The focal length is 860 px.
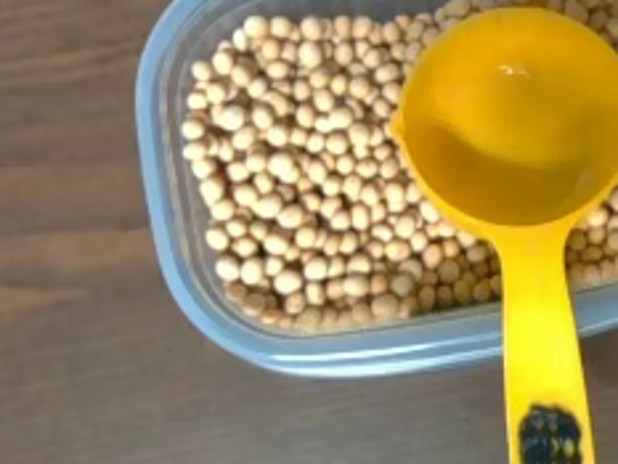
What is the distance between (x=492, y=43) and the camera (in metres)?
0.244

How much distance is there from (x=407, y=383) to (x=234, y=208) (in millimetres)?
93

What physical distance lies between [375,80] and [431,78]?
27mm

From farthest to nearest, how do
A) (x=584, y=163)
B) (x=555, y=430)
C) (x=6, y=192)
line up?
(x=6, y=192) > (x=584, y=163) > (x=555, y=430)

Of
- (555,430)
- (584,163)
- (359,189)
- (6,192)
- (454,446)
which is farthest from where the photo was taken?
(6,192)

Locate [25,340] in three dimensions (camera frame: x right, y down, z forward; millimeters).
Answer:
(-100, 40, 329)

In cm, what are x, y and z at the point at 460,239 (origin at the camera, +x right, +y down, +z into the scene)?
(4.5, 0.2, 25.1)

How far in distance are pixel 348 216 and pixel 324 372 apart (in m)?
0.049

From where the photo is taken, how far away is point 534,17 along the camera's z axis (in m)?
0.239

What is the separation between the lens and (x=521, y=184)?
0.783ft

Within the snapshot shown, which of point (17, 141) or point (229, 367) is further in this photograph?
point (17, 141)

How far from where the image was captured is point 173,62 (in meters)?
0.253

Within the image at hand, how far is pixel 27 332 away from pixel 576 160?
0.206m

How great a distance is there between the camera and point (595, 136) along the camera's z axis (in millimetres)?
234

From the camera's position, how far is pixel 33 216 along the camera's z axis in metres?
0.334

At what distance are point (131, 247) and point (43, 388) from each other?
0.059 metres

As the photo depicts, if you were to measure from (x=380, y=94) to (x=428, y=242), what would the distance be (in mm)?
49

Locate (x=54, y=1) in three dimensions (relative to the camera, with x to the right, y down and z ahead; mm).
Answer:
(-90, -83, 341)

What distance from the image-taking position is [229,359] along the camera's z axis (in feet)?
1.029

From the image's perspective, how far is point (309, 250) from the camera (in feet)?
0.836

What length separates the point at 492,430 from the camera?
292 mm

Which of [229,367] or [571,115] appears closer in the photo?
[571,115]

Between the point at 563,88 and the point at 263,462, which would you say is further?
the point at 263,462
